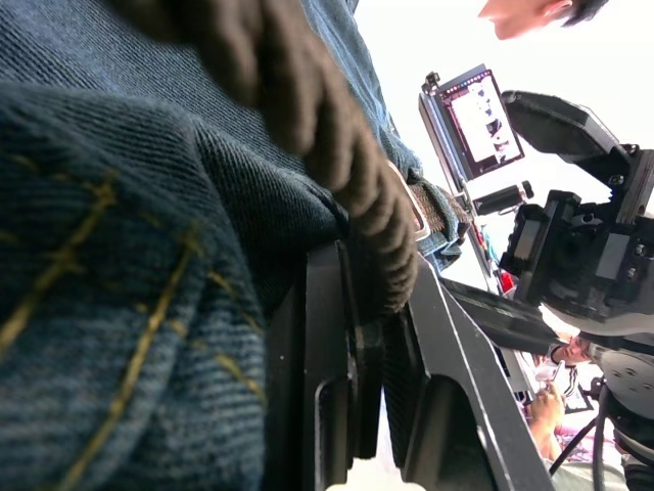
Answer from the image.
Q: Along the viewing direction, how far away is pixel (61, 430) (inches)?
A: Roughly 1.6 inches
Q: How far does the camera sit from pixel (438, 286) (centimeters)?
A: Roughly 7.2 centimeters
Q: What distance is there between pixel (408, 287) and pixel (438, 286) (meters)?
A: Roughly 0.010 meters
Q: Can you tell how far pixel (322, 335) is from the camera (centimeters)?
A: Roughly 6.2 centimeters
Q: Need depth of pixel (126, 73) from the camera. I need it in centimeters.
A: Roughly 8.5 centimeters
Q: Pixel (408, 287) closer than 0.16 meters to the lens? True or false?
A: True
